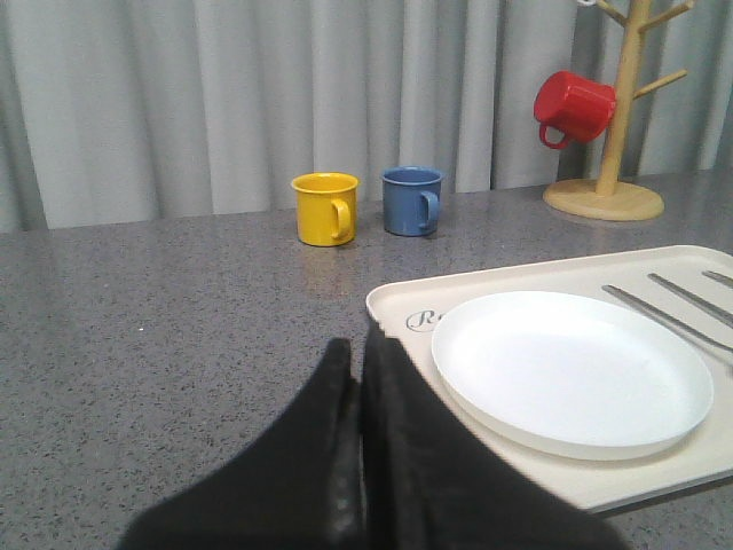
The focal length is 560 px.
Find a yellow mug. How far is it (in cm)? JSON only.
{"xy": [326, 194], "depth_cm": 61.6}
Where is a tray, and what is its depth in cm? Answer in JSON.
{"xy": [408, 308], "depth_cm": 50.3}
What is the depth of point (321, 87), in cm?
72.8
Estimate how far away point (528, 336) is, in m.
0.453
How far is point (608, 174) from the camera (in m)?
0.762
